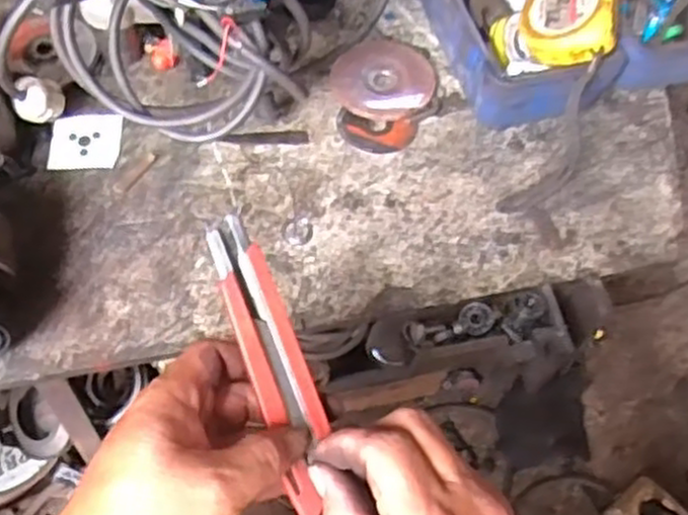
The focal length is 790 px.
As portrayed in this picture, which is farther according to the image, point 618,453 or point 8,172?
point 618,453

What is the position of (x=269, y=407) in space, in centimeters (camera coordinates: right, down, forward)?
(-3.7, 7.3, 38.2)

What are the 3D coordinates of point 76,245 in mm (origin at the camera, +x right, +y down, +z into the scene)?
(-211, -10, 603)

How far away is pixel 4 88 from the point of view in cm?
58.3

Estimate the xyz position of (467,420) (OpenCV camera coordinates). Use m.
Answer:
(0.133, 0.180, 0.879)

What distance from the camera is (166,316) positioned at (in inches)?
22.81

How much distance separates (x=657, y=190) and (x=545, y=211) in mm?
95

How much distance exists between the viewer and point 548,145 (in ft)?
2.283

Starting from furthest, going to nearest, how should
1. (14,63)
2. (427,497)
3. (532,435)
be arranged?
1. (532,435)
2. (14,63)
3. (427,497)

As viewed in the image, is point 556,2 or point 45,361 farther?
point 556,2

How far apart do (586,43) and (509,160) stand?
10.7cm

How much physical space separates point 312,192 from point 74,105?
22.3 centimetres

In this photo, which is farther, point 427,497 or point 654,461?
point 654,461

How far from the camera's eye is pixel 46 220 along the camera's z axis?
610 mm

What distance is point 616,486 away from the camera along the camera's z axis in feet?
2.783

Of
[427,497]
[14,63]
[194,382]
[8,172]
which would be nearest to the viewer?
[427,497]

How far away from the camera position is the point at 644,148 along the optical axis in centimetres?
70.5

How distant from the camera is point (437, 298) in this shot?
2.013ft

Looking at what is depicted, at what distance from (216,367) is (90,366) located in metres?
0.219

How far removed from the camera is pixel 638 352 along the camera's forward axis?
0.937 meters

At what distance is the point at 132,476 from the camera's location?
0.316m

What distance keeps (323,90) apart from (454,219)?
0.168m

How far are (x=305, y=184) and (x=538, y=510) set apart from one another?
446mm
